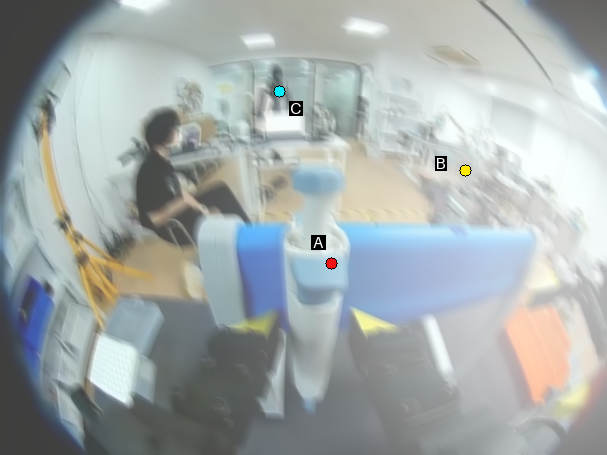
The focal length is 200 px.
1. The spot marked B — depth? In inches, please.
Approximately 78.3 inches
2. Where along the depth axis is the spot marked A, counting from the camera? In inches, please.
Approximately 2.8 inches
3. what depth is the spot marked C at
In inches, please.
Approximately 86.1 inches
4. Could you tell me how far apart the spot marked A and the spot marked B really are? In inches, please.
Approximately 114.9 inches
